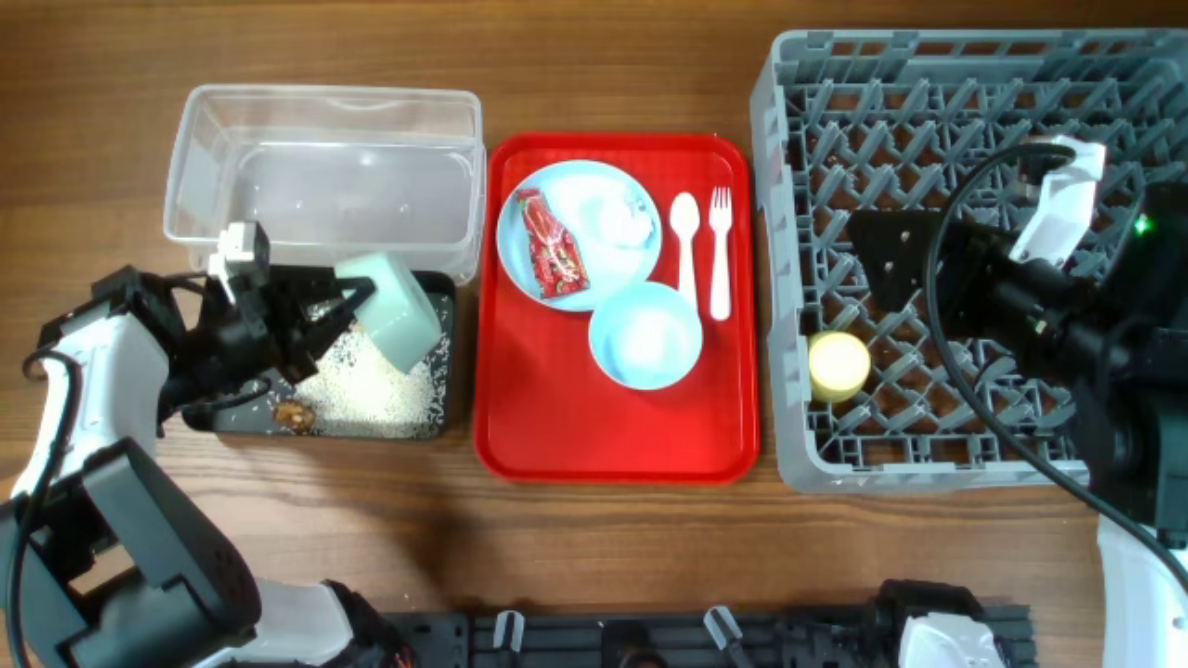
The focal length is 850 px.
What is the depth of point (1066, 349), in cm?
47.3
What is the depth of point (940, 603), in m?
0.690
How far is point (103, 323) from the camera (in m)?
0.581
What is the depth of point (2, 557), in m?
0.420
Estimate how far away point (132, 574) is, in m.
0.450
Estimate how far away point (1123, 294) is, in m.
0.438
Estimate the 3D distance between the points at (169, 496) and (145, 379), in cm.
15.2
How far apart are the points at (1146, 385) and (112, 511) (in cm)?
52.9
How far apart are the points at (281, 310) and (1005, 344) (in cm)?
53.8
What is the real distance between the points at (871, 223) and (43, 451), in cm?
51.2
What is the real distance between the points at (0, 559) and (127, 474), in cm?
7.1
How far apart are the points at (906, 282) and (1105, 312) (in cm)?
10.5
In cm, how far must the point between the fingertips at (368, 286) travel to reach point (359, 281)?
0.9
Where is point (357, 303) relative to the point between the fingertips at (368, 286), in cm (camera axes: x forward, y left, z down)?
-1.3, 0.6, 1.5
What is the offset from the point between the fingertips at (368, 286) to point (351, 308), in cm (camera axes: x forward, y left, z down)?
-1.6, 1.0, 2.0
